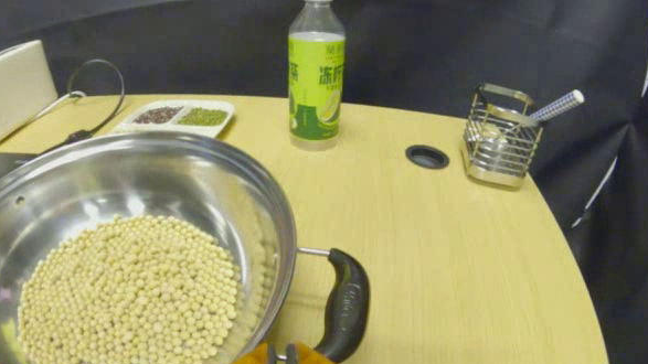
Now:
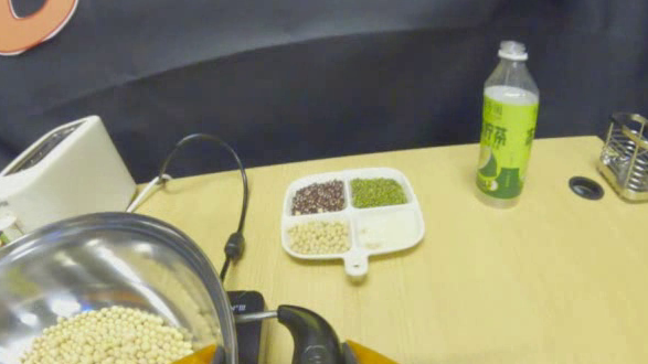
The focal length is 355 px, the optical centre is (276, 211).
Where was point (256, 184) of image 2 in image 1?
[128, 104]
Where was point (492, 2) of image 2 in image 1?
out of view
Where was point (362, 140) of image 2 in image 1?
[252, 90]
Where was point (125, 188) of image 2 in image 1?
[45, 97]
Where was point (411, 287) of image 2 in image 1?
hidden
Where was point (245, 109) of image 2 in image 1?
[159, 50]
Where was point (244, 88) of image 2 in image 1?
[161, 33]
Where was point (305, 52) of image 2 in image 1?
[213, 7]
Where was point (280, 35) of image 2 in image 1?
out of view
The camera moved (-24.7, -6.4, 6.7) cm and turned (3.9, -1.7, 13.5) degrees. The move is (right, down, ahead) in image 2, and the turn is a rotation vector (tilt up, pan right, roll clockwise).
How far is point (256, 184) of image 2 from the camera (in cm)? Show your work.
Match in image 1: (128, 104)
Lens distortion: too large to triangulate
Depth ≈ 51.8 cm
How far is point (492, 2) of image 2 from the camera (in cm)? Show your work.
Match in image 1: out of view, so can't triangulate
Depth ≈ 42.8 cm
